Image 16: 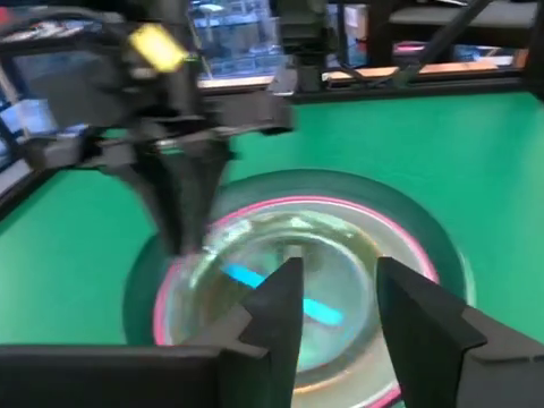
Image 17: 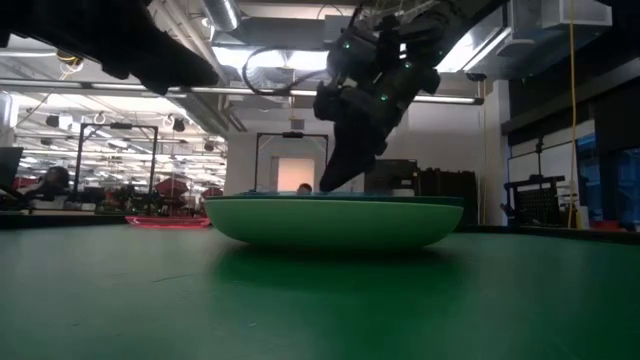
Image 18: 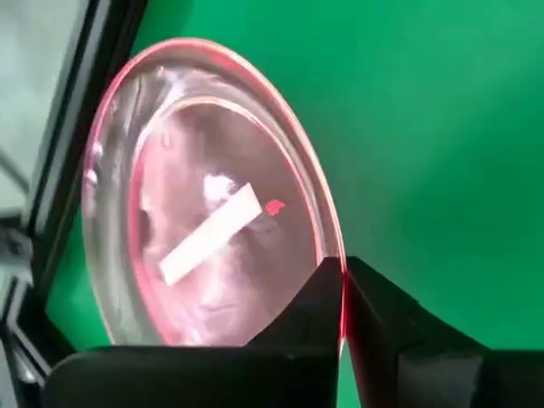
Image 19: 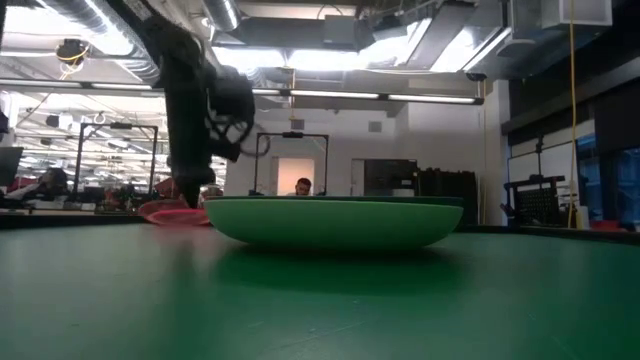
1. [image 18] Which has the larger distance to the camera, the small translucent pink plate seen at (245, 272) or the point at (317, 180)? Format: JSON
{"answer": "small translucent pink plate seen at (245, 272)"}
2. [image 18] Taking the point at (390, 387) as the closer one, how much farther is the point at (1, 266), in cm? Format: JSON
{"answer_cm": 15}
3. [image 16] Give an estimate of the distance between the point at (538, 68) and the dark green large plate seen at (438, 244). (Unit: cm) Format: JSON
{"answer_cm": 44}
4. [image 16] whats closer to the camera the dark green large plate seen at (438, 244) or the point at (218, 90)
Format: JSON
{"answer": "dark green large plate seen at (438, 244)"}
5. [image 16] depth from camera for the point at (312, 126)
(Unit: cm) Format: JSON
{"answer_cm": 55}
